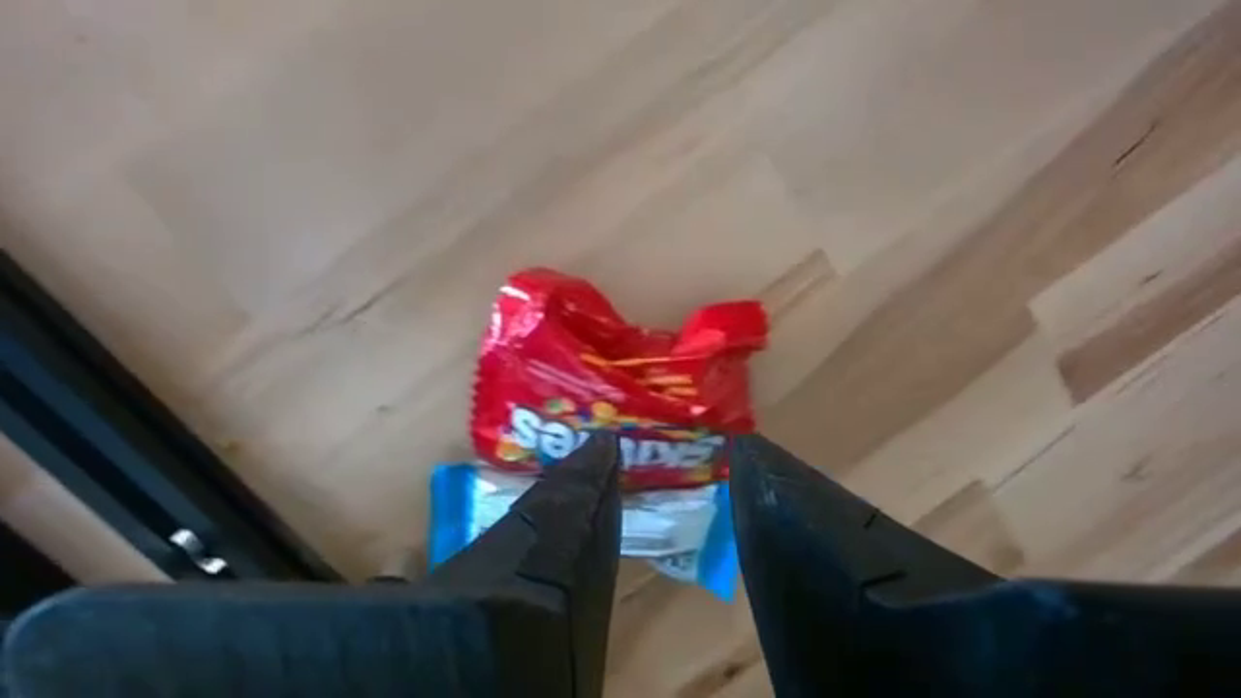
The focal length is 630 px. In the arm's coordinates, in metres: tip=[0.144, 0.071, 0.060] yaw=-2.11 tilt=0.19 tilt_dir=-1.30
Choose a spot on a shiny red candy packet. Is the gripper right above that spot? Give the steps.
Shiny red candy packet: at (584, 375)
Where the gripper would land: (637, 385)
Error right in the image ~ -0.013 m
Error up in the image ~ 0.003 m
Image right, in the arm's axes = (cos(yaw), sin(yaw)) = (cos(-2.11), sin(-2.11)) = (-0.513, -0.858)
Image up, in the arm's axes = (-sin(yaw), cos(yaw)) = (0.858, -0.513)
Move = error right * image right + error up * image up = -0.013 * (-0.513, -0.858) + 0.003 * (0.858, -0.513) = (0.009, 0.010) m
Goal = tip + move = (0.144, 0.071) + (0.009, 0.010) = (0.153, 0.081) m
Length of the move = sqrt(0.009**2 + 0.010**2) = 0.013 m
Lined up (within 0.02 m)? 0.013 < 0.02, so yes
